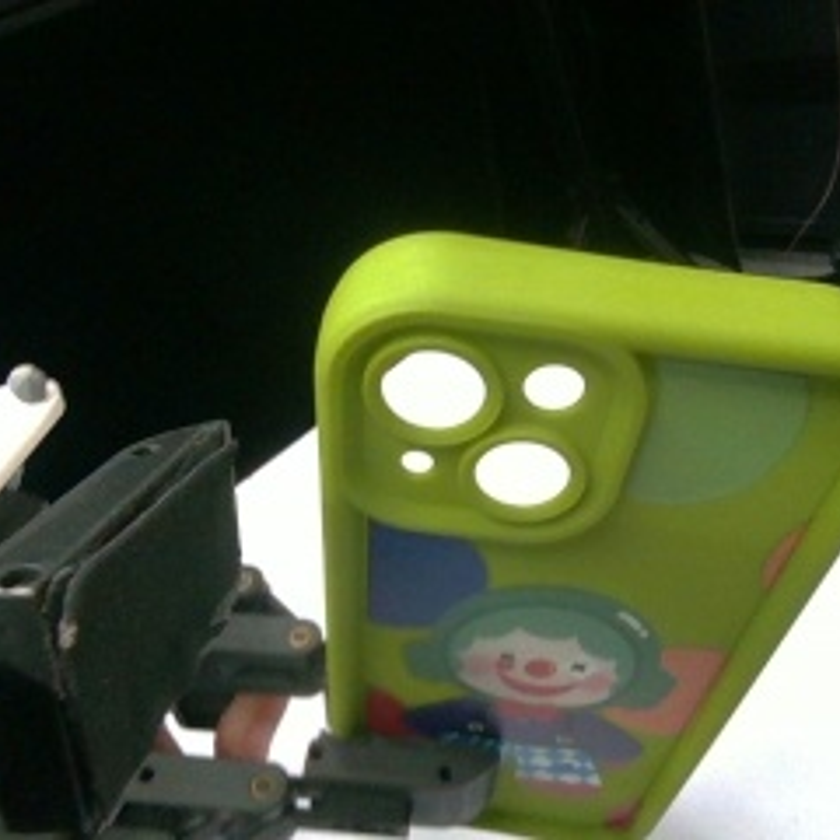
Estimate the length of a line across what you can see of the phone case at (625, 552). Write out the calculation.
Real size ≈ 7.5 cm
Endpoints: (324, 512), (817, 579)
Size in the image = √((817 - 324)² + (579 - 512)²) = 498 px
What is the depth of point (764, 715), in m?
0.30
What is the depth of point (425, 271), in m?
0.09
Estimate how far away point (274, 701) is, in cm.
19.4
